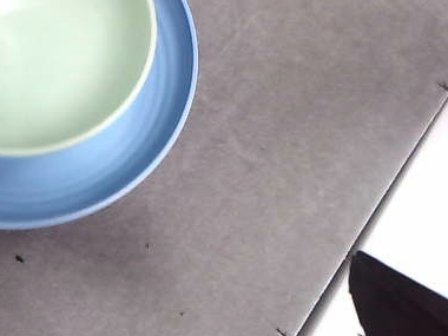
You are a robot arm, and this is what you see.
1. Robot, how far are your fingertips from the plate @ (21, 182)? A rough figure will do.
7 inches
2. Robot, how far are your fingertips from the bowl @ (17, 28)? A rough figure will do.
9 inches
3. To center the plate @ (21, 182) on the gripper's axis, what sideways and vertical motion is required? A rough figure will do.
left by 3 inches, down by 2 inches
